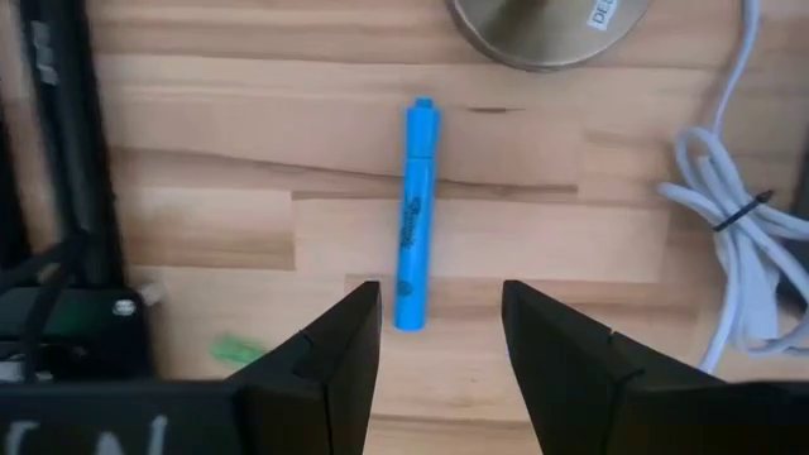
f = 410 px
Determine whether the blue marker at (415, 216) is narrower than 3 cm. yes
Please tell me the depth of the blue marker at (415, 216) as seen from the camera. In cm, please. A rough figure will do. 21 cm
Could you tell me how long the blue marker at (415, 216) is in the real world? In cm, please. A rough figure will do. 12 cm
